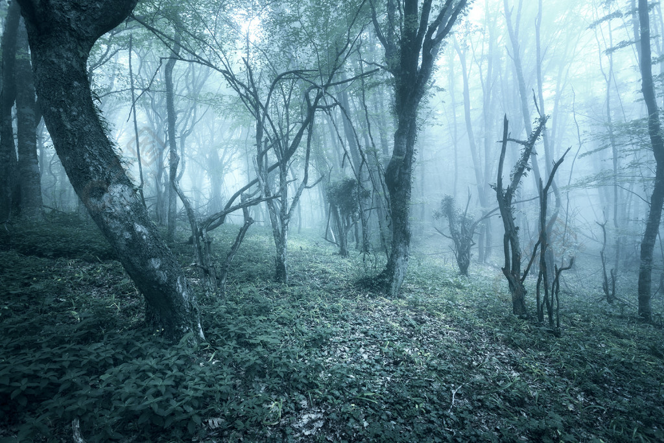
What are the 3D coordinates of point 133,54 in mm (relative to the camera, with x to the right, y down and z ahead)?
(-12460, -10522, 17672)

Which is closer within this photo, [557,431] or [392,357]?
[557,431]

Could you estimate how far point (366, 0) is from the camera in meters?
6.79

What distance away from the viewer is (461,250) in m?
11.1

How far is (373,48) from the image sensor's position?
50.3 feet

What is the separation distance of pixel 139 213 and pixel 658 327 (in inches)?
440

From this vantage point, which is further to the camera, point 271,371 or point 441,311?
point 441,311

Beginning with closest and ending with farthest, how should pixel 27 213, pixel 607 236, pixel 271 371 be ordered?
pixel 271 371
pixel 27 213
pixel 607 236

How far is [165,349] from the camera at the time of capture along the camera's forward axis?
3.14 m

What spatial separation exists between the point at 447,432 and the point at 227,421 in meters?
2.17

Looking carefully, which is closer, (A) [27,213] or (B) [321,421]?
(B) [321,421]

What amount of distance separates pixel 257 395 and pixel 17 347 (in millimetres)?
2457

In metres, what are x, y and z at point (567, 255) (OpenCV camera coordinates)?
(12.37, 1.77, 14.78)

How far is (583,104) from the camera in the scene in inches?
915

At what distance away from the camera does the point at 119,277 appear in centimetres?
504

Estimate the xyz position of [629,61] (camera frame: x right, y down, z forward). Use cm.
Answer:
(2630, -1408, 2480)

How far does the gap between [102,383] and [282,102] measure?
33.8 ft

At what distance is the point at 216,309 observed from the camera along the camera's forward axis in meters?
4.29

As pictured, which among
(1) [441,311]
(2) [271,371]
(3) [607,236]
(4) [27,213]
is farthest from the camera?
(3) [607,236]

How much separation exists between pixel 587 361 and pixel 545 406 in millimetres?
1705

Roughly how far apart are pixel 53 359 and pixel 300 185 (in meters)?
5.23

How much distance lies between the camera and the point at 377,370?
150 inches

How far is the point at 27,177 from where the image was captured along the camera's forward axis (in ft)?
24.4
